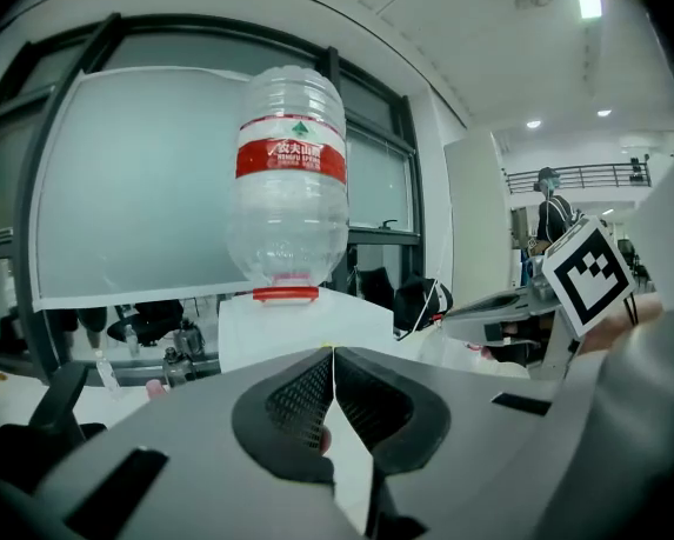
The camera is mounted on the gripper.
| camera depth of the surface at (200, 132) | 54.0cm |
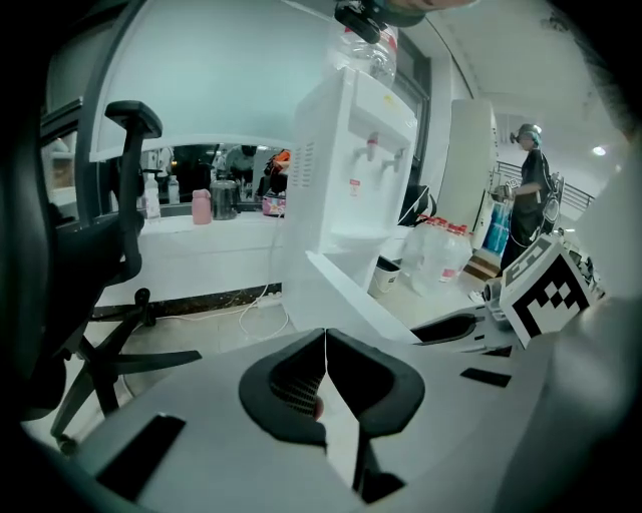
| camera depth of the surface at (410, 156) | 37.1cm |
